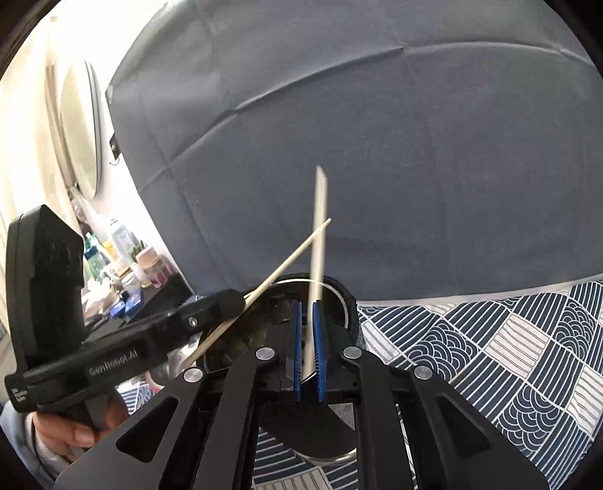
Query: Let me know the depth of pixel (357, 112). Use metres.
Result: 0.20 m
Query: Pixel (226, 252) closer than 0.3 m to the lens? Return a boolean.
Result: false
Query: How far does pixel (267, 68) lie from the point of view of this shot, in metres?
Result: 0.20 m
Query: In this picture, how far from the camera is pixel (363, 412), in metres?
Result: 0.05 m
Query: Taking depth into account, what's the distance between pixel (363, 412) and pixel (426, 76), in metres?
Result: 0.25 m
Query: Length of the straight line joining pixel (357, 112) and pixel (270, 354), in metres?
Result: 0.22 m
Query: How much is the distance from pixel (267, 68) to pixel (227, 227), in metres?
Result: 0.25 m
